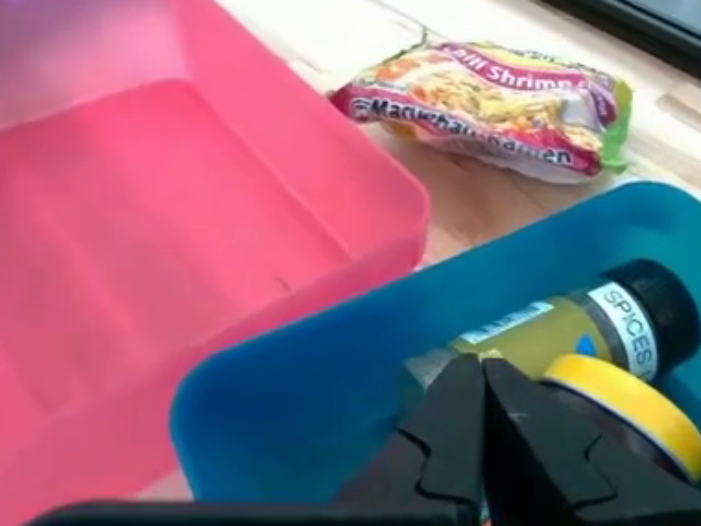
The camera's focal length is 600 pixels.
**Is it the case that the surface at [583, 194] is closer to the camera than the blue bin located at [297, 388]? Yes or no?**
No

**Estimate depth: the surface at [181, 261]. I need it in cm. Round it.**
29

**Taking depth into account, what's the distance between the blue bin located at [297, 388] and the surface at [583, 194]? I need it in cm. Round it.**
20

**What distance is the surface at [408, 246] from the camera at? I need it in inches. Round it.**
8

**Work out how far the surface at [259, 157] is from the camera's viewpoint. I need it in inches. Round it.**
13

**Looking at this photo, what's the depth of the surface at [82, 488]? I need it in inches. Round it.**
7

